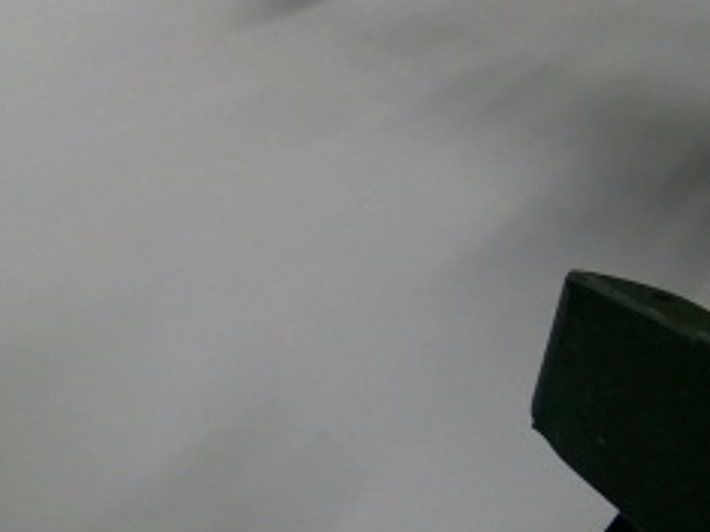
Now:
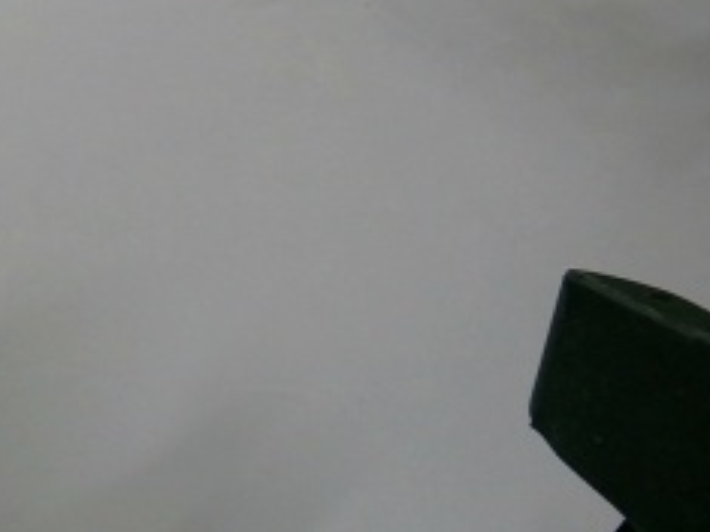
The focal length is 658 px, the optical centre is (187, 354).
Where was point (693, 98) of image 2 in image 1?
[664, 109]
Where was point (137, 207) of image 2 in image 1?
[104, 244]
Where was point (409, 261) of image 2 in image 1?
[377, 287]
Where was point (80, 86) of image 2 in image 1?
[49, 125]
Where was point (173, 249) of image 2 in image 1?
[140, 285]
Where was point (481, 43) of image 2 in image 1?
[451, 64]
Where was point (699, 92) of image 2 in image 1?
[670, 103]
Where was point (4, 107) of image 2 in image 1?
out of view
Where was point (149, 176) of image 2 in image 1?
[117, 213]
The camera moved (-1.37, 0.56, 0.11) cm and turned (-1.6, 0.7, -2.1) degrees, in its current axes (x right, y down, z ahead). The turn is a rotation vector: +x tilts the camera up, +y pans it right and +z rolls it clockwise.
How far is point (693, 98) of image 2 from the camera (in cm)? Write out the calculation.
Match in image 1: (664, 109)
Lens distortion: small
With the camera's turn undone = (664, 109) rotated by (1.6, -0.7, 2.1) degrees = (666, 108)
Parallax in x = 666 - 693 = -27 px
Pixels from centre = 666 - 187 = 479 px
Depth = (focal length * move right - pixels from centre * move ahead) / parallax = (658 * (-1.37) - 479 * 0.11) / (-27) = (-901.46 - 52.69) / (-27) = -954.15 / (-27) = 35.3 cm
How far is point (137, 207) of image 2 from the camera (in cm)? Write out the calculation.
Match in image 1: (104, 244)
Lens distortion: small
With the camera's turn undone = (104, 244) rotated by (1.6, -0.7, 2.1) degrees = (100, 222)
Parallax in x = 100 - 137 = -37 px
Pixels from centre = 100 - 187 = -87 px
Depth = (focal length * move right - pixels from centre * move ahead) / parallax = (658 * (-1.37) - (-87) * 0.11) / (-37) = (-901.46 - (-9.57)) / (-37) = -891.89 / (-37) = 24.1 cm
